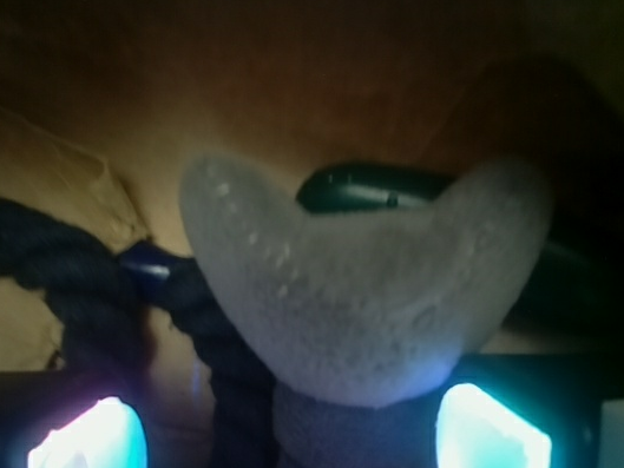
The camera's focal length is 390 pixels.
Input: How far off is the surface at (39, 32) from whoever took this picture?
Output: approximately 8.7cm
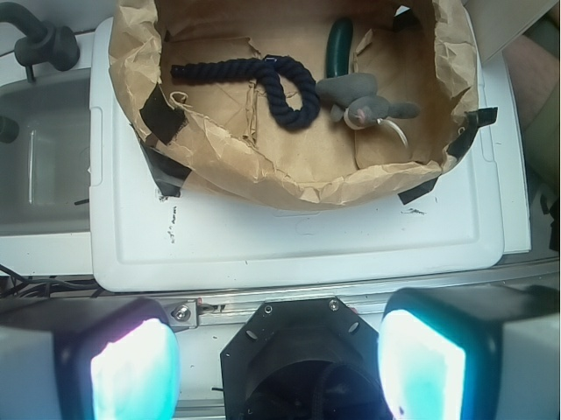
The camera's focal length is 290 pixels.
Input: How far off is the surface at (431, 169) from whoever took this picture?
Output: approximately 18.1cm
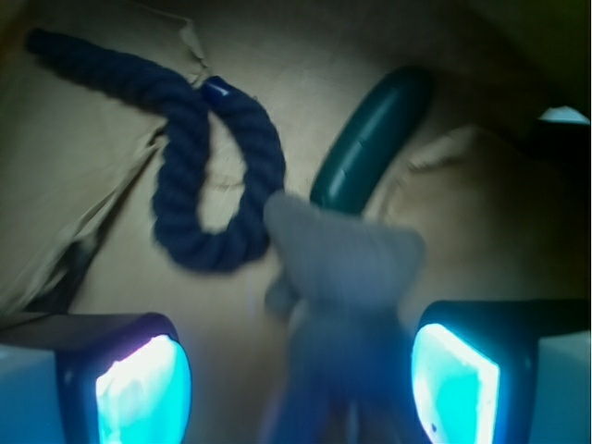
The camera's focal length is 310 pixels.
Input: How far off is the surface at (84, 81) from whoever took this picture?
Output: approximately 13.2cm
